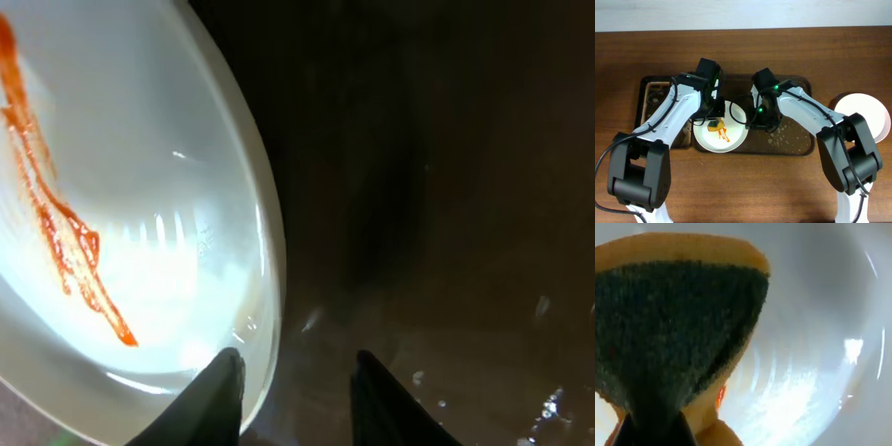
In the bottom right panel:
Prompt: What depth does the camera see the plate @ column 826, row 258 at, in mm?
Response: I'd say 154 millimeters.

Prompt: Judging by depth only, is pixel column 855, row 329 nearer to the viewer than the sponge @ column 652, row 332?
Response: No.

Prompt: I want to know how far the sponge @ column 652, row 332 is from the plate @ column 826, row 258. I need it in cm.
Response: approx 9.1 centimeters

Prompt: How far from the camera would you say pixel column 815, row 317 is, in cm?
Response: It's 16.2 centimeters away.

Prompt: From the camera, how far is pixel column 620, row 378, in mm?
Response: Roughly 84 millimeters from the viewpoint.

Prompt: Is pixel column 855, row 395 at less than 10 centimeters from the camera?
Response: No.

